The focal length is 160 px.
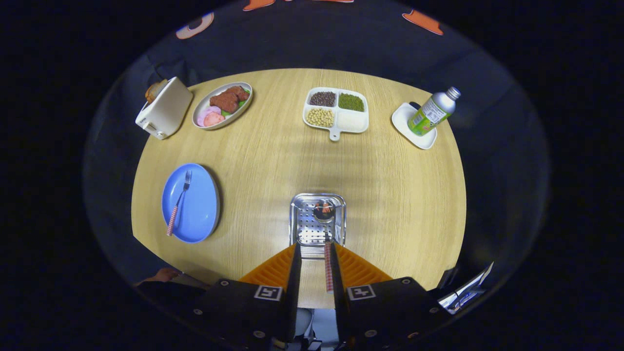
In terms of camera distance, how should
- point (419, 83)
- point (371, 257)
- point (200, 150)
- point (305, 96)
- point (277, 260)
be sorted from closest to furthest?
point (277, 260) < point (371, 257) < point (200, 150) < point (305, 96) < point (419, 83)

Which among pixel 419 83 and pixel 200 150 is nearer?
pixel 200 150

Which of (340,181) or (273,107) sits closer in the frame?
(340,181)

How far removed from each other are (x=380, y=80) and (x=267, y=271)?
619 mm

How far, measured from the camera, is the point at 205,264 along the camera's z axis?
266 millimetres

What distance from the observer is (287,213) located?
0.299m

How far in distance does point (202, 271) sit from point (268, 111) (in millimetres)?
507

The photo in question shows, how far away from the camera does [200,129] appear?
35.4 cm

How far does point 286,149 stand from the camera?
1.095 feet

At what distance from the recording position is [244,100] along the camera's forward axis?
360 mm

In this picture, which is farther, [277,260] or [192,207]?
[192,207]

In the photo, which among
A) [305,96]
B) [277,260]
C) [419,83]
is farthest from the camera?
[419,83]

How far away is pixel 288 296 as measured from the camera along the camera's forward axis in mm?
66

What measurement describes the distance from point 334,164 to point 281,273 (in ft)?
0.878

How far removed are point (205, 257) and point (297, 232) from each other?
0.249m

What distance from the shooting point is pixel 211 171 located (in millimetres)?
322

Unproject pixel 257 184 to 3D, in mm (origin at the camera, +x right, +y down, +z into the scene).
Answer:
(-119, 5, 315)

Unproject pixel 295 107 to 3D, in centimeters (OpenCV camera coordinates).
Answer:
(-5.1, -22.0, 36.7)

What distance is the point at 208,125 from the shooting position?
1.117ft

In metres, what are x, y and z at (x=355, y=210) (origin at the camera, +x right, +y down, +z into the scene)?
(0.077, 0.063, 0.300)

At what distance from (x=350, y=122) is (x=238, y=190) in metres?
0.303

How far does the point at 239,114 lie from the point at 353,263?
430mm

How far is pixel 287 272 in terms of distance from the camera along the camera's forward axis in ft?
0.303
